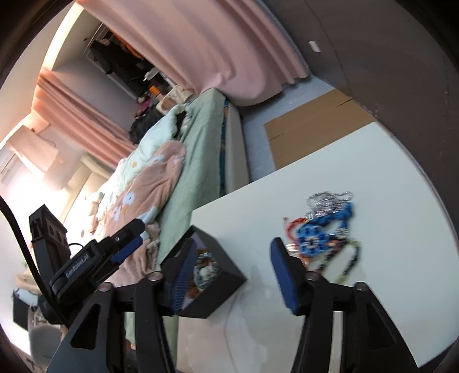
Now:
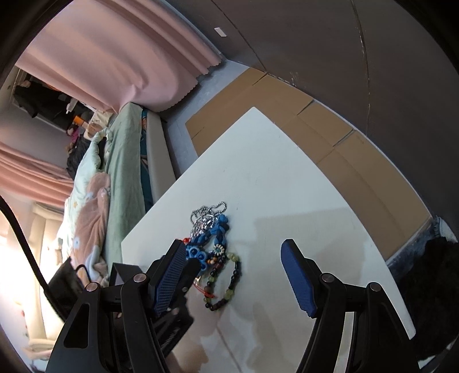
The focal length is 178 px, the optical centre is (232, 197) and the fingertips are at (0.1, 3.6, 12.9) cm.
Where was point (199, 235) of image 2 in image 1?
[322, 216]
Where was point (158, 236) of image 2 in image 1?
[247, 214]
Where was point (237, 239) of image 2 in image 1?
[360, 227]
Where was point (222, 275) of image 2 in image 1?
[337, 260]
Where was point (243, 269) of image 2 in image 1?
[362, 256]
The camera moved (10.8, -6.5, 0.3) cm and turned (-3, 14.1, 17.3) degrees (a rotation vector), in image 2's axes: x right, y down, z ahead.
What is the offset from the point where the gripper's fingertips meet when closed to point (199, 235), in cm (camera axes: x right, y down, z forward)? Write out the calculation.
In image 1: (322, 216)
Lens distortion: too large to triangulate
Depth by eye ≈ 23.0 cm
Right of the camera ≈ -4.4 cm
Down from the camera ≈ 5.0 cm
Offset = (right, down, depth) − fingertips = (-4.4, 5.0, 23.0) − (0.1, 3.6, 12.9) = (-4.5, 1.4, 10.1) cm
Would closing now pinch that exact spot? no
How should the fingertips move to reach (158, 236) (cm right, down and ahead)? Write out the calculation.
In image 1: (247, 214)
Lens distortion: too large to triangulate
Depth by eye ≈ 30.1 cm
Right of the camera ≈ -13.6 cm
Down from the camera ≈ 7.1 cm
Offset = (right, down, depth) − fingertips = (-13.6, 7.1, 30.1) − (0.1, 3.6, 12.9) = (-13.7, 3.5, 17.2) cm
Would closing now pinch that exact spot? no
